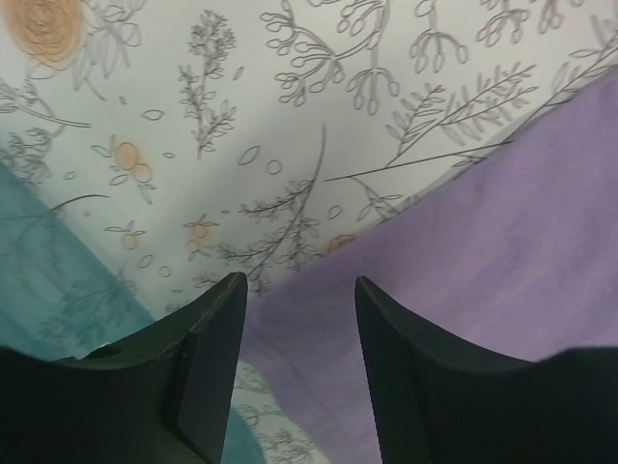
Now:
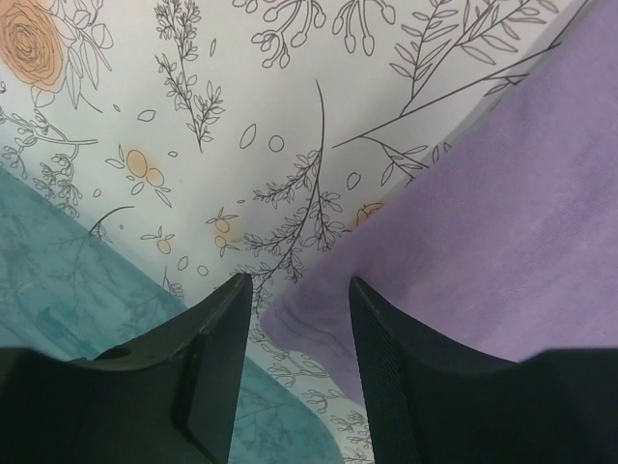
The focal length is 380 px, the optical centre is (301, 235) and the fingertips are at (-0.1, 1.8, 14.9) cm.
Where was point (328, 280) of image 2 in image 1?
[292, 297]
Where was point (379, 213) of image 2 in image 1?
[351, 244]
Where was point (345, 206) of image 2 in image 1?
[322, 233]
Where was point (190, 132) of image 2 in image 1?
[193, 140]
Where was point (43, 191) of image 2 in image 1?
[5, 162]
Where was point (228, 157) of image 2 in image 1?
[224, 169]
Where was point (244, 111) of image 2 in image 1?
[252, 133]
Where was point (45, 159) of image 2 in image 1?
[19, 130]
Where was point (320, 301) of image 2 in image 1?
[281, 316]
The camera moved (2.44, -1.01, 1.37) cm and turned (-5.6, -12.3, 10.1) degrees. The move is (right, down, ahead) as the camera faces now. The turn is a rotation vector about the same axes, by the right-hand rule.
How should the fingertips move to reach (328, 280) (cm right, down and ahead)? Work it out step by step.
Same point in image 1: (292, 297)
Lens distortion: small
Without the rotation = (292, 297) rotated by (5.6, 12.3, -10.1) degrees = (382, 254)
Parallax in x = 382 − 328 = 54 px
Pixels from centre = 382 − 301 = 81 px
Depth = (focal length × move right − pixels from centre × move ahead) / parallax = (380 × 2.44 − 81 × 1.37) / 54 = (927.2 − 110.97) / 54 = 816.23 / 54 = 15.1 cm
Right of the camera = (x − centre x) × depth / focal length = (328 − 301) × 15.1 / 380 = 1.1 cm
Down from the camera = (y − centre y) × depth / focal length = (280 − 235) × 15.1 / 380 = 1.8 cm
Offset = (right, down, depth) − fingertips = (1.1, 1.8, 15.1) − (-0.1, 1.8, 14.9) = (1.2, 0.0, 0.2) cm
Between the fingers? yes
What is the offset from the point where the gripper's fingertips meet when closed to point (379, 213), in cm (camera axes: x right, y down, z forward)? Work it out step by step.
Same point in image 1: (351, 244)
Lens distortion: small
Without the rotation = (351, 244) rotated by (5.6, 12.3, -10.1) degrees = (435, 189)
Parallax in x = 435 − 379 = 56 px
Pixels from centre = 435 − 301 = 134 px
Depth = (focal length × move right − pixels from centre × move ahead) / parallax = (380 × 2.44 − 134 × 1.37) / 56 = (927.2 − 183.58) / 56 = 743.62 / 56 = 13.3 cm
Right of the camera = (x − centre x) × depth / focal length = (379 − 301) × 13.3 / 380 = 2.7 cm
Down from the camera = (y − centre y) × depth / focal length = (213 − 235) × 13.3 / 380 = -0.8 cm
Offset = (right, down, depth) − fingertips = (2.7, -0.8, 13.3) − (-0.1, 1.8, 14.9) = (2.8, -2.6, -1.6) cm
Between the fingers? no
